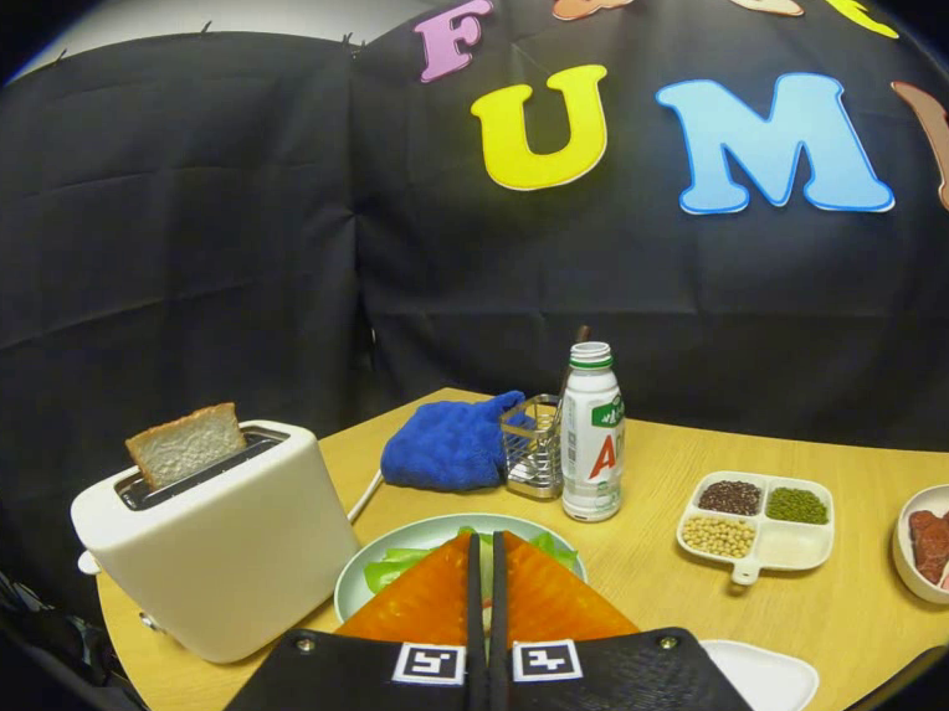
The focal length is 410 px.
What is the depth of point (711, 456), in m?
0.48
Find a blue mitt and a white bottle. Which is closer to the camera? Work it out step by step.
Blue mitt: at (447, 442), depth ≈ 50.4 cm
White bottle: at (593, 433), depth ≈ 36.7 cm
Compare the depths: 36.7 < 50.4
Closer to the camera: white bottle
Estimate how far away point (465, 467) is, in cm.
47.4
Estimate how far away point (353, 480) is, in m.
0.52
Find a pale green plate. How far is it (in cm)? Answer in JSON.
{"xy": [354, 582], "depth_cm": 29.4}
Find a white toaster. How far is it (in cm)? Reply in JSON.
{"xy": [217, 539], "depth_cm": 20.2}
